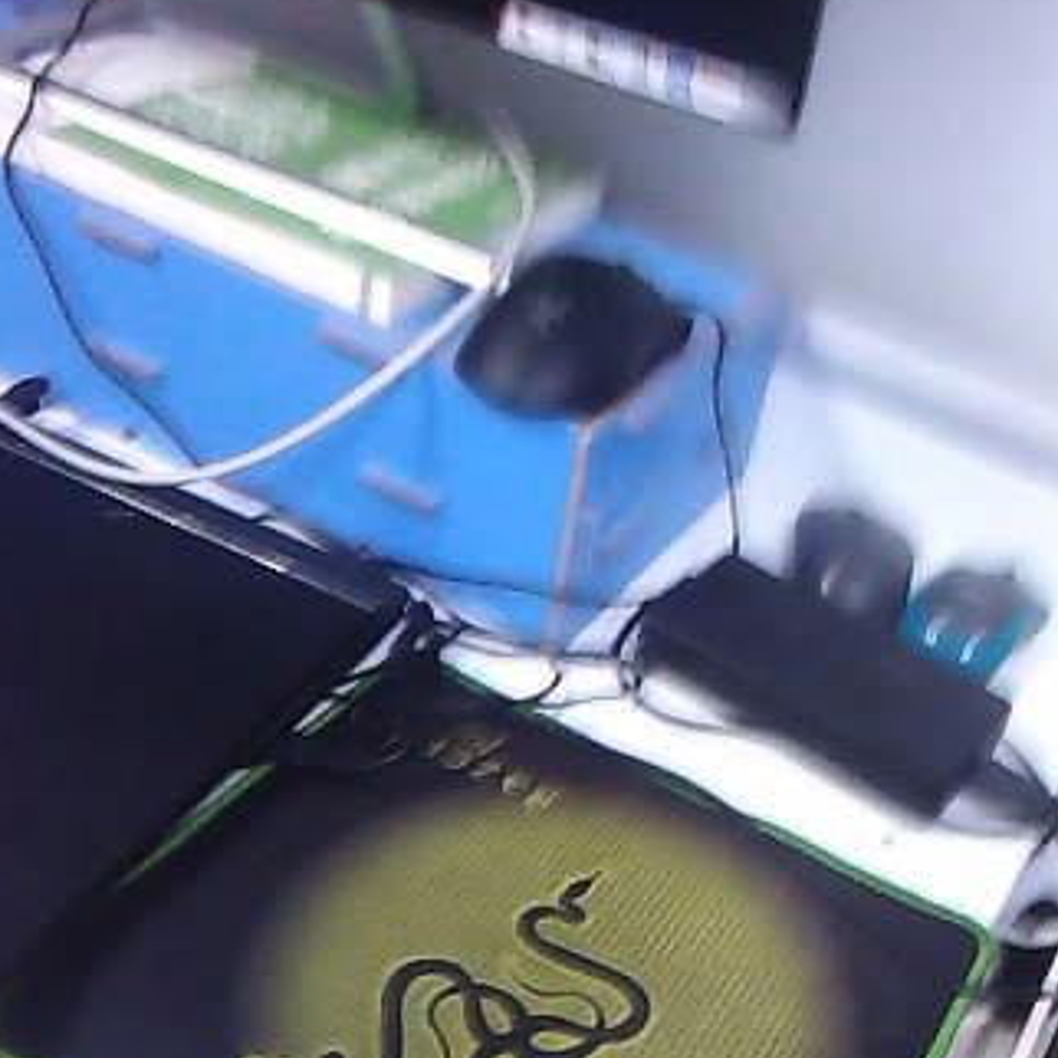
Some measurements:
**Which is it in the photo: is the laptop to the left or to the right of the mouse?**
left

**For the mouse near <576, 333> to reach the location of the power adapter near <819, 681>, what distances along the camera's left/right, up/down and forward/back are needed? (Unit: metres) Round it.**
right: 0.10; down: 0.14; forward: 0.03

**Is the mouse less than 0.03 m wide from edge to edge? Answer yes or no.**
No

**In the picture, does the path from the laptop to the mouse go down or up?**
up

